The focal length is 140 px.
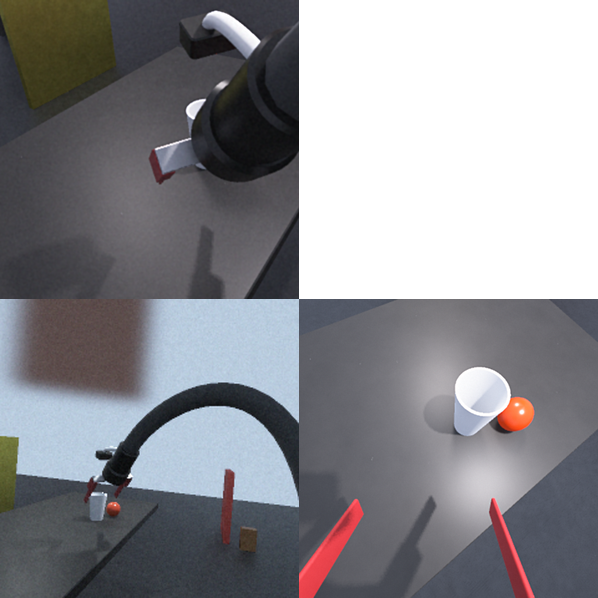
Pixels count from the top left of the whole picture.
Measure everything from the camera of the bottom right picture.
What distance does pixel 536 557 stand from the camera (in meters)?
0.793

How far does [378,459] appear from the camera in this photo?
233 mm

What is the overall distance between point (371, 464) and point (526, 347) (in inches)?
16.28

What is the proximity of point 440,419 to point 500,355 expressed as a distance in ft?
0.682

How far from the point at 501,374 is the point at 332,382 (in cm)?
33.5

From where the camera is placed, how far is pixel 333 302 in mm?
1141

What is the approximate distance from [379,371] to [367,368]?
25 millimetres

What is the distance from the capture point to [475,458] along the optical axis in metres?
0.248

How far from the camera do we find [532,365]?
1.031 feet

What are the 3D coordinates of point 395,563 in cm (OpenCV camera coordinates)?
(-7.5, 16.3, 19.9)

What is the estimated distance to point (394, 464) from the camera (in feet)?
0.766

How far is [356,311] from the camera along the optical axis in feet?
3.727

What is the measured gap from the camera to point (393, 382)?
0.273 meters

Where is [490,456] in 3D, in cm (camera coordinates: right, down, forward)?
(7.5, 1.4, 25.1)

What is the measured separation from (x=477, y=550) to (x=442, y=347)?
0.926 metres

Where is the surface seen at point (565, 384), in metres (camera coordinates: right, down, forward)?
(0.255, -0.141, 0.308)

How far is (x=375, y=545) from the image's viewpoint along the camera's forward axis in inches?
7.95
